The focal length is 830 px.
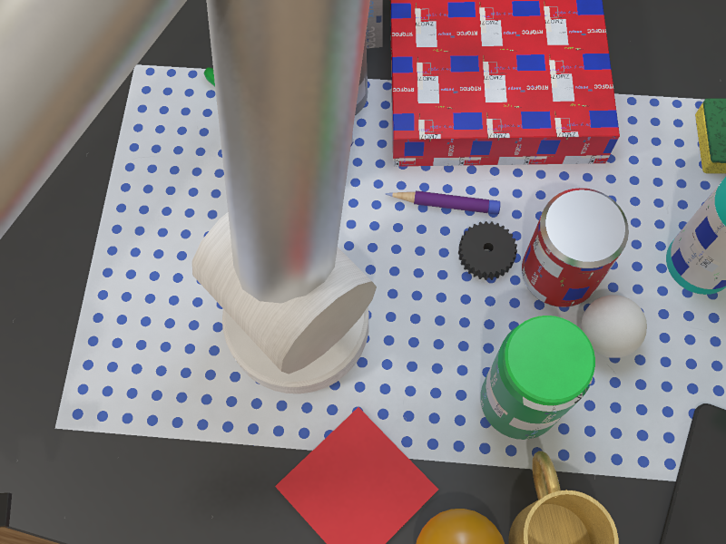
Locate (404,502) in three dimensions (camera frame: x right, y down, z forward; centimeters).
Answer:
(3.6, 20.1, 72.1)

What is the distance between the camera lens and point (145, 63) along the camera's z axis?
35.27 inches

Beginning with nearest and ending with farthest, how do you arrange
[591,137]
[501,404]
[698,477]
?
[501,404] < [698,477] < [591,137]

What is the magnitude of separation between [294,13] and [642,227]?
0.552 m

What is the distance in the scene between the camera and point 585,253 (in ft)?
2.252

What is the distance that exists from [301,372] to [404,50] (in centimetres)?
33.7

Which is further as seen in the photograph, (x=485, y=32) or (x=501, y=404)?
(x=485, y=32)

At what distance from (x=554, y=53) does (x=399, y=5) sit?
164 mm

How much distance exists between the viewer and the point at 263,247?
1.793 ft

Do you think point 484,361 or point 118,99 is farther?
point 118,99

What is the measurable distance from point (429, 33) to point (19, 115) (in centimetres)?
61.6

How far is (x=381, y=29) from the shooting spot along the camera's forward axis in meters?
0.867

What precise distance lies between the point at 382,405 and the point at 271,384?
0.103 meters

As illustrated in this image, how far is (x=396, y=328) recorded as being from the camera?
0.782m

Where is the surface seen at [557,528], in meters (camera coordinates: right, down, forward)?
(0.167, 0.220, 0.710)

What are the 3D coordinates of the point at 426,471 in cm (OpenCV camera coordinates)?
(5.7, 17.6, 73.4)

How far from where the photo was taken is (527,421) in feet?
2.171

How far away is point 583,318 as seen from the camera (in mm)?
746

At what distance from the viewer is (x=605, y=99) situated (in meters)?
0.801

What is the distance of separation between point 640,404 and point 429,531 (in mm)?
233

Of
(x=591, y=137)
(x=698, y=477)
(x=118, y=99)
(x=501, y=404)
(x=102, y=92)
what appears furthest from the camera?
(x=118, y=99)

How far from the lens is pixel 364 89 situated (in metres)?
0.838

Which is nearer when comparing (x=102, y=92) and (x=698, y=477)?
(x=102, y=92)
